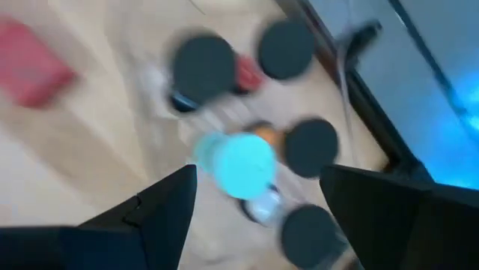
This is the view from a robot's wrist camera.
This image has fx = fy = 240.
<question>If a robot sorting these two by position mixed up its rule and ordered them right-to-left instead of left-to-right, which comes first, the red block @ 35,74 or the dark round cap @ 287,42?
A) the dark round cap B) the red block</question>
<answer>A</answer>
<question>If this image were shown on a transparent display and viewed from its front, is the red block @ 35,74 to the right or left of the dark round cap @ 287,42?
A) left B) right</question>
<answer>A</answer>
